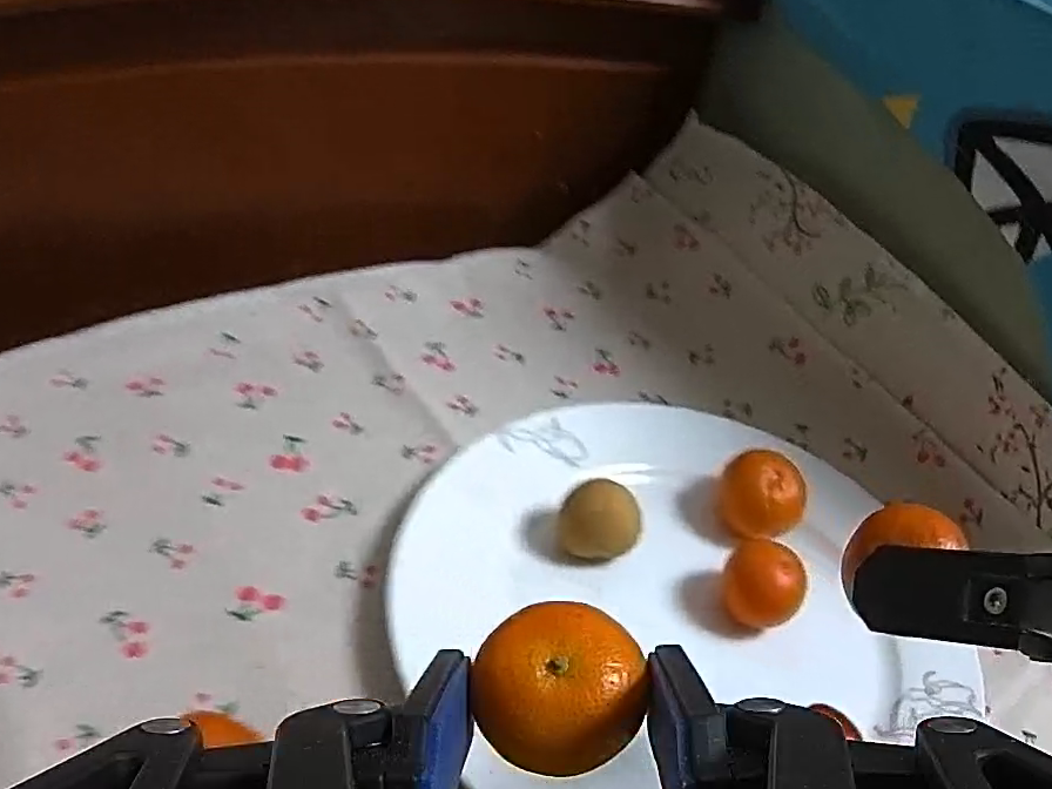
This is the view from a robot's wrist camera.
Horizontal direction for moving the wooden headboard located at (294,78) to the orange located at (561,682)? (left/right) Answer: right
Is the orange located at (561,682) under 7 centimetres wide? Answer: yep
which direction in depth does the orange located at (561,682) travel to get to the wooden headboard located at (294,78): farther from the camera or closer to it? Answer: farther
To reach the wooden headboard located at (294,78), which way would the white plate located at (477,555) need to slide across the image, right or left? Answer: left
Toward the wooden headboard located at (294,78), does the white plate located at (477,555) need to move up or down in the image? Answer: up
